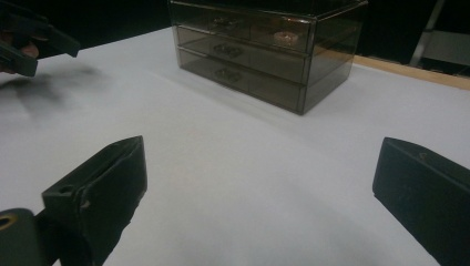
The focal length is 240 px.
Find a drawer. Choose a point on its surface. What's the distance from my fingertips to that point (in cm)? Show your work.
Where the fingertips would meet: pixel (253, 146), depth ≈ 11.2 cm
Drawer: pixel (281, 64), depth ≈ 26.4 cm
Ahead = object depth − fingertip depth = 26.4 − 11.2 = 15.2 cm
Right of the fingertips ≈ 4.2 cm
Down from the fingertips ≈ -8.1 cm
Straight-line distance = √(ahead² + right² + down²) = √(15.2² + 4.2² + (-8.1)²) = 17.7 cm
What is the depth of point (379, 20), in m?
1.50
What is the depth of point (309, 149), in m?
0.23
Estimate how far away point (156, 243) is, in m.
0.16
